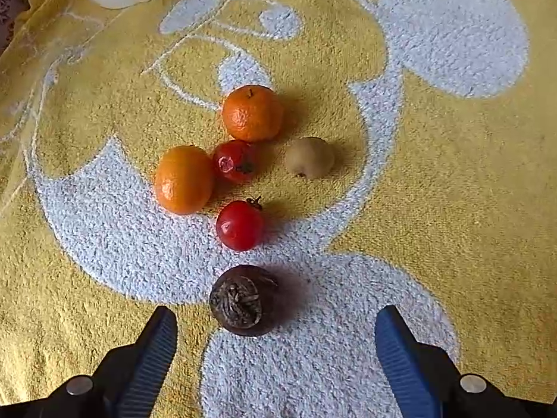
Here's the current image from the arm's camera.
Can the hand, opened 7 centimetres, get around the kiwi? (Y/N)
Y.

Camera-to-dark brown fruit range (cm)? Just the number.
19.3

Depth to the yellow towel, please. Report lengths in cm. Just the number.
20.4

